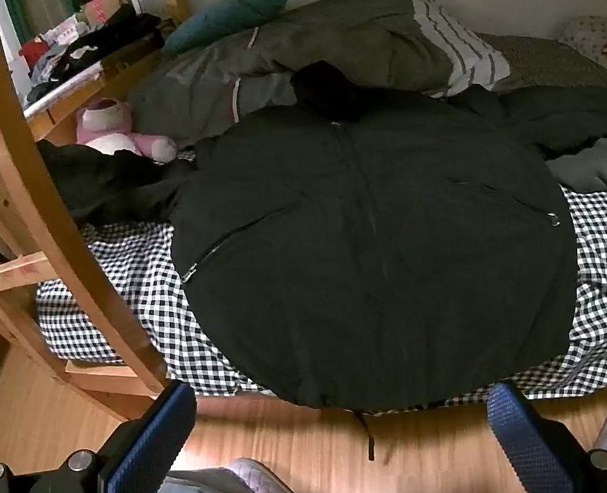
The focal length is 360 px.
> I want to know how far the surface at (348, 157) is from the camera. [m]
About 0.557 m.
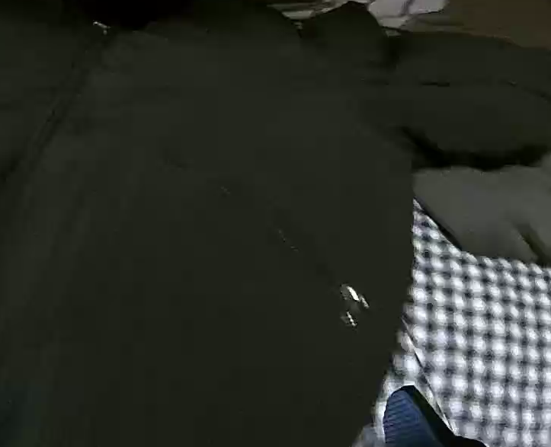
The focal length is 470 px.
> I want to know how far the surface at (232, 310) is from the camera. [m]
About 0.254 m.
